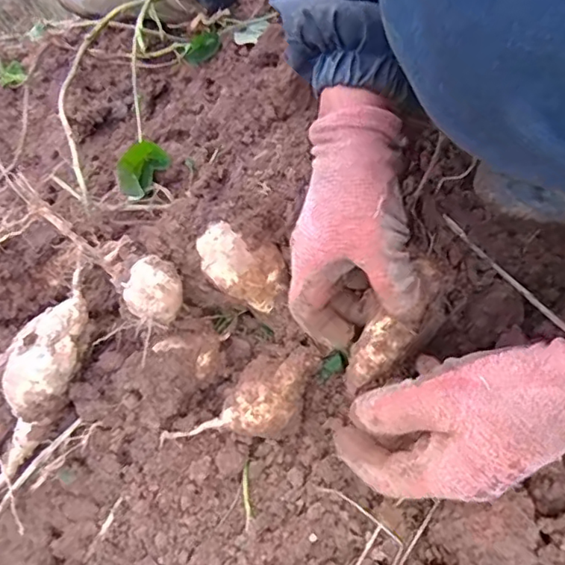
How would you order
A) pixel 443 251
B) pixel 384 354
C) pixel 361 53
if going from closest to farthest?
1. pixel 361 53
2. pixel 384 354
3. pixel 443 251

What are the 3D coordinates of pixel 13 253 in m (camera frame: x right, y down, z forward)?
(-0.202, -0.022, 0.421)

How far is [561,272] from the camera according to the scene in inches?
16.52

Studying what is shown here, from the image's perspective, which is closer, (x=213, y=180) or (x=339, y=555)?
(x=339, y=555)

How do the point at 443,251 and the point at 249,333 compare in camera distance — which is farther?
the point at 249,333

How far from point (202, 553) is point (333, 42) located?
1.063 ft

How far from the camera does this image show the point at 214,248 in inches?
15.84

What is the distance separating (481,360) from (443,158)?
216 millimetres

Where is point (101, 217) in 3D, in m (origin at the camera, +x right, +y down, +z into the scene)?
(-0.155, -0.056, 0.483)

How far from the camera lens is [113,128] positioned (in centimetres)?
72.9

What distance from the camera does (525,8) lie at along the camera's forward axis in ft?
0.475

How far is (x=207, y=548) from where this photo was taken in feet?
1.236

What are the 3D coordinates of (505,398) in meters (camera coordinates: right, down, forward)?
(0.101, 0.052, 0.268)

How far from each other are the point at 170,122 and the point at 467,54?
0.520 m

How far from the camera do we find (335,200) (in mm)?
332

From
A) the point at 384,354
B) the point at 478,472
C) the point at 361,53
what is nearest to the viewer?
the point at 478,472

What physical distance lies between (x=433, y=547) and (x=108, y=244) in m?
0.318

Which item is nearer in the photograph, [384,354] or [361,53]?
[361,53]

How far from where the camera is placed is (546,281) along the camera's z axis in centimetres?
42.2

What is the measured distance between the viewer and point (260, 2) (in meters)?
0.739

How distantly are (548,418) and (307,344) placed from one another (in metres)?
0.193

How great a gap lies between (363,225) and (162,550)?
10.18 inches

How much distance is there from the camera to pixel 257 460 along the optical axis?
1.317 feet
